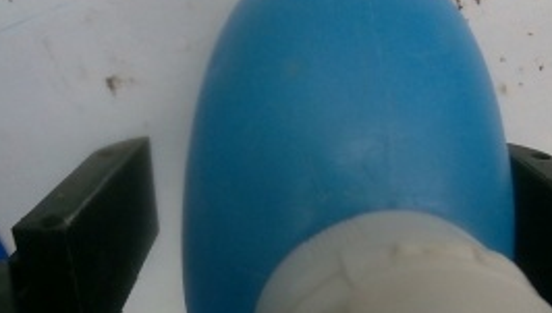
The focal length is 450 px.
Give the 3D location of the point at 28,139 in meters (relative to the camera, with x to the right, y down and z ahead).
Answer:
(-0.119, -0.008, 0.214)

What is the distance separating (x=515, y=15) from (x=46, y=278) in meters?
0.234

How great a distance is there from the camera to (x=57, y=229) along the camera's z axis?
69 mm

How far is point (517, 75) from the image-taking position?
23.0 cm

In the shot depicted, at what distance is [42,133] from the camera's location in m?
0.214

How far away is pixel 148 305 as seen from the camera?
243 millimetres

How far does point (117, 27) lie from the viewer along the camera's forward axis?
0.675 feet

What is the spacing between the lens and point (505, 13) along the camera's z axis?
221 millimetres

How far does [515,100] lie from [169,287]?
0.679 feet

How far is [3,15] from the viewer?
7.85 inches

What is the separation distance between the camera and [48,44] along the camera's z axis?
8.05 inches

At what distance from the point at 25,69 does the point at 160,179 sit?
0.080m

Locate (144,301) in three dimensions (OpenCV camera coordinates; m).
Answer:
(-0.071, 0.078, 0.242)

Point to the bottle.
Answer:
(339, 110)

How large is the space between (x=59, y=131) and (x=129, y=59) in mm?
49
